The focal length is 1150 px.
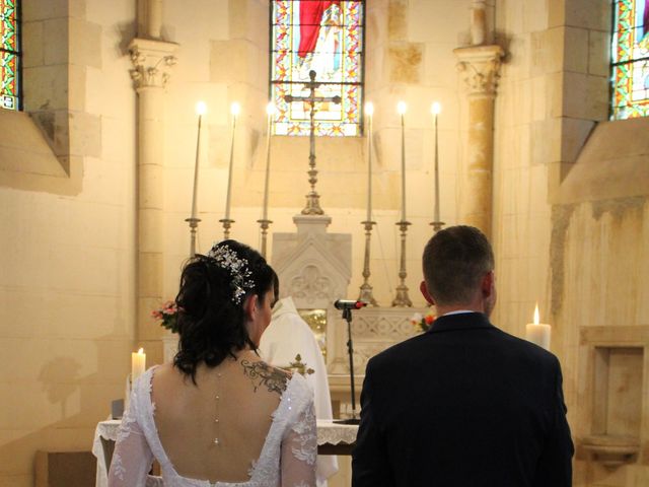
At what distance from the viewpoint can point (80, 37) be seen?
8.71 m

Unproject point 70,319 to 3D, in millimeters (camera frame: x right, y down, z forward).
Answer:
(-1861, 554, 8438)

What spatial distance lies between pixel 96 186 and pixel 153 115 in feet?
2.35

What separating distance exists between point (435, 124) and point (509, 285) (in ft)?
4.60

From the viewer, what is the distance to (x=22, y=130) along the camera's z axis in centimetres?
857

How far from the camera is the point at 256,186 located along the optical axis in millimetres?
9172

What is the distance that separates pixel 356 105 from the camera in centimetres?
960

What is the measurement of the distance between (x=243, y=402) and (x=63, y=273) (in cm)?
606

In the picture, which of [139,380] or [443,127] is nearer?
[139,380]

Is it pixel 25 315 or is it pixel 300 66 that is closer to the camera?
pixel 25 315

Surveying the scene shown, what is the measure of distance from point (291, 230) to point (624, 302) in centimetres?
264

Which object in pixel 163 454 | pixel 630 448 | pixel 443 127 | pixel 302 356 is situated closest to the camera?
pixel 163 454

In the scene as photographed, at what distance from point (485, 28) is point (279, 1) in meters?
1.83

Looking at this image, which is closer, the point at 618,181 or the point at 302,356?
the point at 302,356

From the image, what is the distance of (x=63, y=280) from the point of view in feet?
27.7

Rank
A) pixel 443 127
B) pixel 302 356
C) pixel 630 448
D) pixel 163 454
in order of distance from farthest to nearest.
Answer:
pixel 443 127 → pixel 630 448 → pixel 302 356 → pixel 163 454

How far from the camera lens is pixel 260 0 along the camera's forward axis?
374 inches

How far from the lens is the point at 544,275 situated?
849 cm

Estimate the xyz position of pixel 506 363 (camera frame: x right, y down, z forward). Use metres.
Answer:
(0.38, 0.25, 2.38)

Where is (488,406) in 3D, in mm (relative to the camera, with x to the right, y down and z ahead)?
(335, 333, 2355)

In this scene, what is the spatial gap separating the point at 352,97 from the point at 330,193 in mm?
910

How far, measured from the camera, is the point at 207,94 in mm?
9156

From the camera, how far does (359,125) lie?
9562mm
